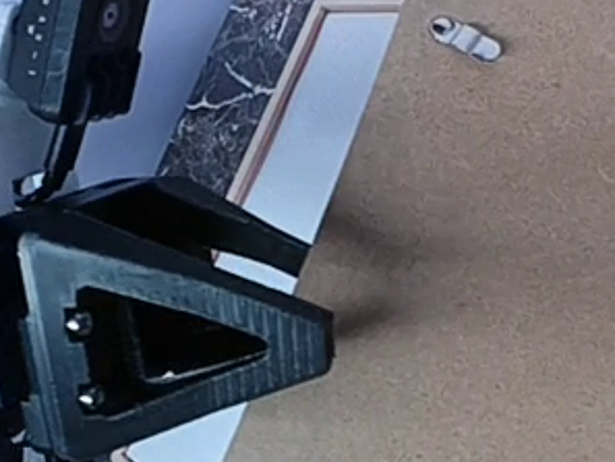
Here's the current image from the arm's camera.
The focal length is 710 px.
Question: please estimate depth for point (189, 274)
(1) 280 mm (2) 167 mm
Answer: 2

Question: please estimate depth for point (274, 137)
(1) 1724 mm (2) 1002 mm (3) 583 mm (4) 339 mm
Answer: 3

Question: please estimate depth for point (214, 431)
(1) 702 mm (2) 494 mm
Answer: 2

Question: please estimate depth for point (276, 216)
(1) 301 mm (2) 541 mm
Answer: 2

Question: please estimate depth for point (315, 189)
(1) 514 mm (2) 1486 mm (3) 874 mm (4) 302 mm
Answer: 1

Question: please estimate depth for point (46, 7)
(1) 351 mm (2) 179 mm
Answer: 2

